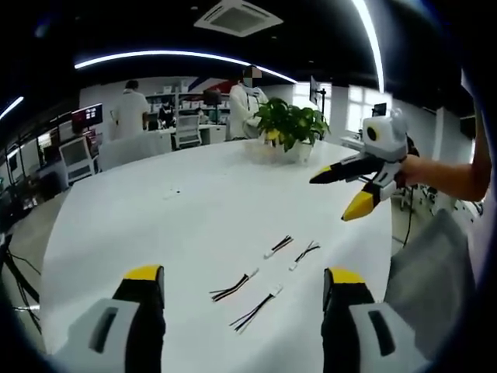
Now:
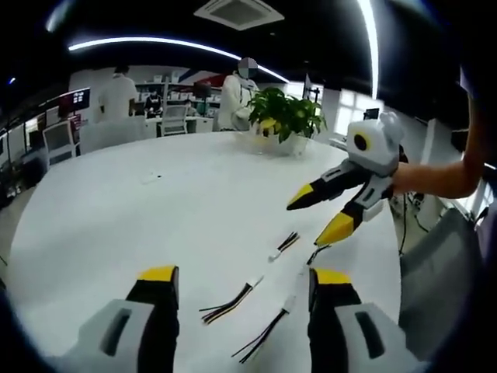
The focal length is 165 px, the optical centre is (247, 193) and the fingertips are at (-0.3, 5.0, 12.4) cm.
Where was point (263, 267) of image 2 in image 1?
[259, 263]
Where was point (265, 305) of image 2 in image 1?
[257, 291]
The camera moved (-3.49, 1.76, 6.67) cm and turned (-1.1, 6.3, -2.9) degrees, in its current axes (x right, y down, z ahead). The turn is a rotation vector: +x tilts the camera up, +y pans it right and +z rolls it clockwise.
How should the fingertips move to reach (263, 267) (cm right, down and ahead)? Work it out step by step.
Same point in image 1: (259, 263)
Lens distortion: small
Corrected for the turn = (259, 263) rotated by (1.1, -6.3, 2.9) degrees = (237, 259)
Disparity in x = 237 - 263 = -26 px
Pixels from centre = 237 - 247 = -10 px
Depth = (focal length × move right - pixels from centre × move ahead) / disparity = (165 × (-3.49) - (-10) × 6.67) / (-26) = (-575.85 - (-66.7)) / (-26) = -509.15 / (-26) = 19.6 cm
Right of the camera ≈ 2.1 cm
Down from the camera ≈ 9.6 cm
From the fingertips = (right, down, depth) - fingertips = (2.1, 9.6, 19.6) - (-0.3, 5.0, 12.4) = (2.4, 4.6, 7.2) cm
If I closed now, would that point be between the fingertips? no
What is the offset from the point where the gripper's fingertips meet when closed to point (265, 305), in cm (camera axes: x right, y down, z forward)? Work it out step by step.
Same point in image 1: (257, 291)
Lens distortion: significant, but it mostly cancels in the depth
Corrected for the turn = (257, 291) rotated by (1.1, -6.3, 2.9) degrees = (234, 287)
Disparity in x = 234 - 265 = -31 px
Pixels from centre = 234 - 247 = -13 px
Depth = (focal length × move right - pixels from centre × move ahead) / disparity = (165 × (-3.49) - (-13) × 6.67) / (-31) = (-575.85 - (-86.71)) / (-31) = -489.14 / (-31) = 15.8 cm
Right of the camera ≈ 2.1 cm
Down from the camera ≈ 13.1 cm
From the fingertips = (right, down, depth) - fingertips = (2.1, 13.1, 15.8) - (-0.3, 5.0, 12.4) = (2.4, 8.1, 3.4) cm
If I closed now, would that point be between the fingertips? no
